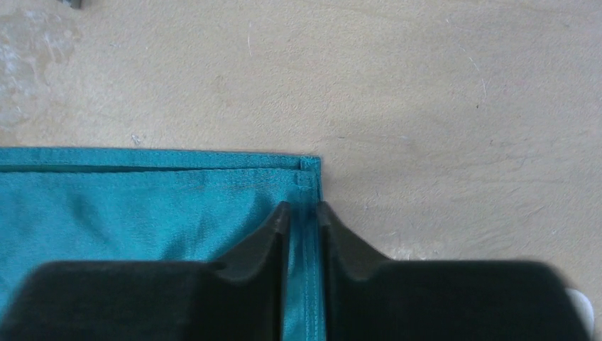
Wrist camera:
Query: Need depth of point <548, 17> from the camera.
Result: About 5.8 inches
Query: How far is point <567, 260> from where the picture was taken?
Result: About 6.5 inches
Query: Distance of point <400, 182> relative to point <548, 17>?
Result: About 4.2 inches
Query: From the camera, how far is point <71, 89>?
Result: About 5.9 inches
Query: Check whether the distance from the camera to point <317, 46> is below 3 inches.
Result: No
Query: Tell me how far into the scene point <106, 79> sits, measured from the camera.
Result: About 5.8 inches
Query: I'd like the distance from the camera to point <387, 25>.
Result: About 5.8 inches
